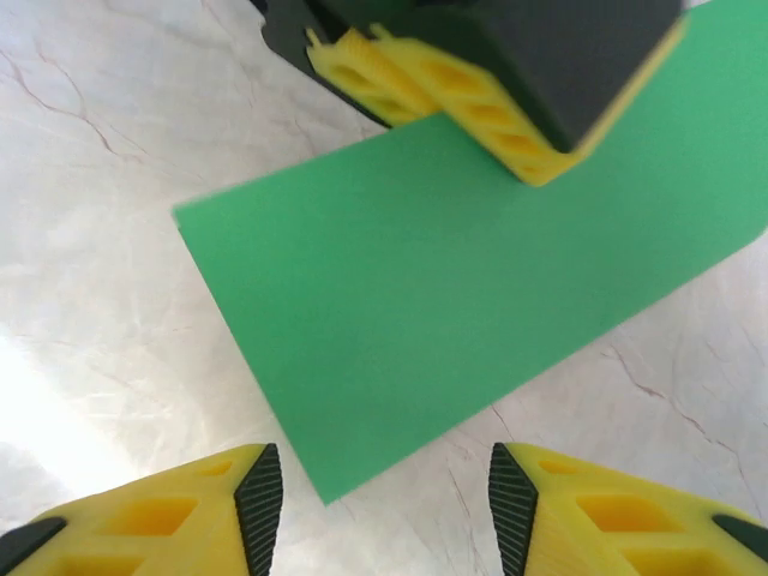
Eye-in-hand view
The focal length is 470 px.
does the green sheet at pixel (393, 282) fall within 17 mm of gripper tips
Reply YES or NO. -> NO.
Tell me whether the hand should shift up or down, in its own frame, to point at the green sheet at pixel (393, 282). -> Up.
